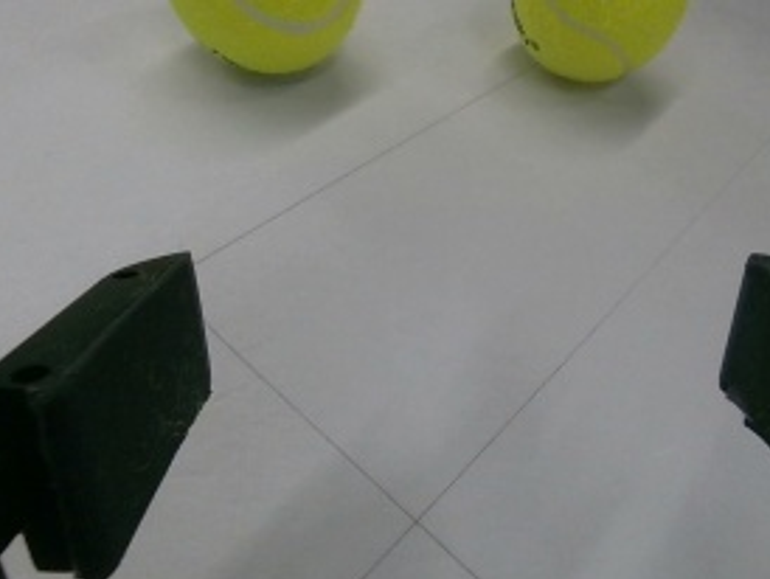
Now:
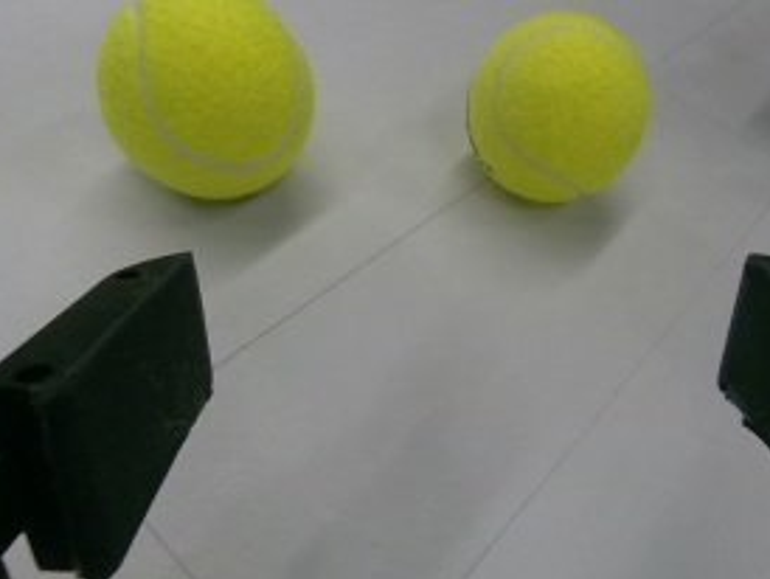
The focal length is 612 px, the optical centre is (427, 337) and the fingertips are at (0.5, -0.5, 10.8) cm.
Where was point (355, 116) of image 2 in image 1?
[400, 13]
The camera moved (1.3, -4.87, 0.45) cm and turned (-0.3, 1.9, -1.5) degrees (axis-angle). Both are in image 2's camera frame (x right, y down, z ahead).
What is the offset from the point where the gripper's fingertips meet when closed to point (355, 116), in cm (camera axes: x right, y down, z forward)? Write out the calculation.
Match in image 1: (400, 13)
Lens distortion: small
With the camera's turn undone = (400, 13) rotated by (0.3, -1.9, 1.5) degrees = (388, 7)
Shift in y = 7 - 116 = -109 px
Pixels from centre = 7 - 337 = -330 px
Depth = (focal length · move down - pixels from centre · move ahead) / shift = (612 · (-4.87) - (-330) · 0.45) / (-109) = (-2980.44 - (-148.5)) / (-109) = -2831.94 / (-109) = 26.0 cm
Right of the camera = (x - centre x) · depth / focal length = (355 - 427) · 26.0 / 612 = -3.1 cm
Down from the camera = (y - centre y) · depth / focal length = (116 - 337) · 26.0 / 612 = -9.4 cm
From the fingertips = (right, down, depth) - fingertips = (-3.1, -9.4, 26.0) - (0.5, -0.5, 10.8) = (-3.6, -8.9, 15.2) cm
Would closing now pinch that exact spot? no
